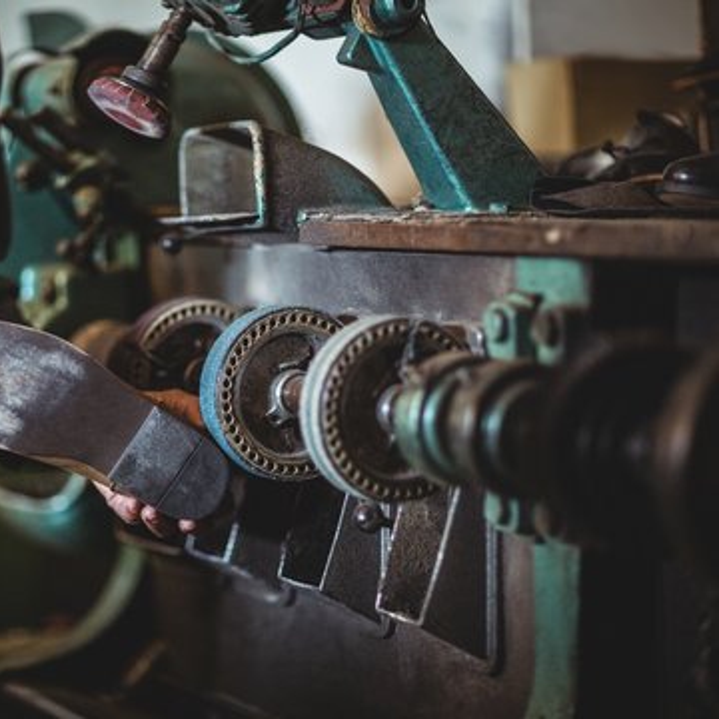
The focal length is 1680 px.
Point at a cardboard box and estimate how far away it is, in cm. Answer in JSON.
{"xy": [588, 100], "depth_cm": 252.0}
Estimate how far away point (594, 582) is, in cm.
141.2
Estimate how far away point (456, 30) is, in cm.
322.4
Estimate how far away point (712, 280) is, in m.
1.387
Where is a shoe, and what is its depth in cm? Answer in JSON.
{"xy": [636, 150], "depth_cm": 182.0}
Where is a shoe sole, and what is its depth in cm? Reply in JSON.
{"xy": [66, 412], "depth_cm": 151.9}
